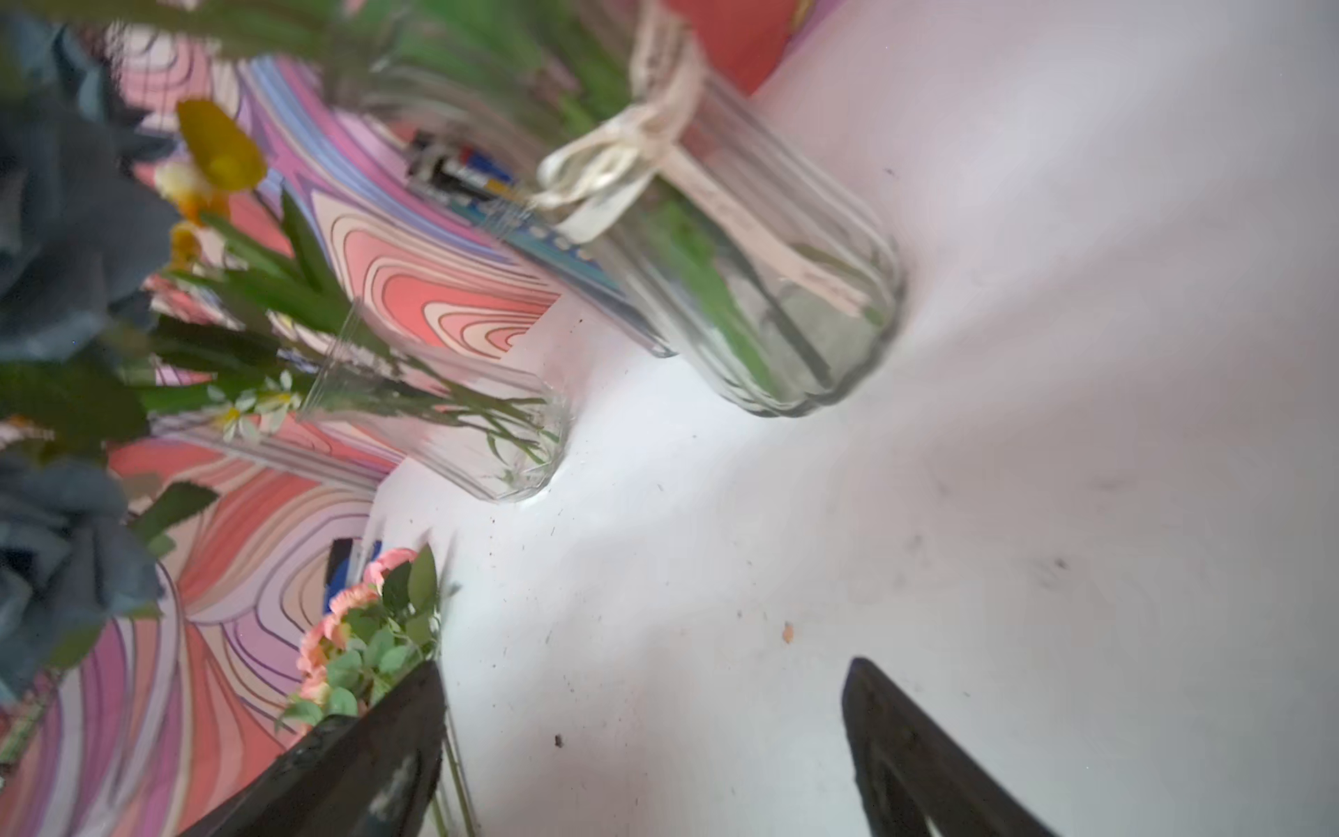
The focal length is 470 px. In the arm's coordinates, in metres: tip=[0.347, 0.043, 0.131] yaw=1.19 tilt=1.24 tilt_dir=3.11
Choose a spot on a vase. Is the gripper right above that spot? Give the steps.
Vase: at (471, 416)
Going straight down, the gripper lands at: (891, 731)
Gap right in the image ~ -0.234 m
Gap up in the image ~ 0.202 m
Image right, in the arm's axes = (cos(yaw), sin(yaw)) = (cos(1.19), sin(1.19)) = (0.372, 0.928)
Image up, in the arm's axes = (-sin(yaw), cos(yaw)) = (-0.928, 0.372)
Move = gap right * image right + gap up * image up = -0.234 * (0.372, 0.928) + 0.202 * (-0.928, 0.372) = (-0.275, -0.142) m
New position = tip + move = (0.347, 0.043) + (-0.275, -0.142) = (0.072, -0.099) m
Distance to move = sqrt((-0.275)**2 + (-0.142)**2) = 0.309 m
Lined up (within 0.02 m)? 0.309 >= 0.02, so no
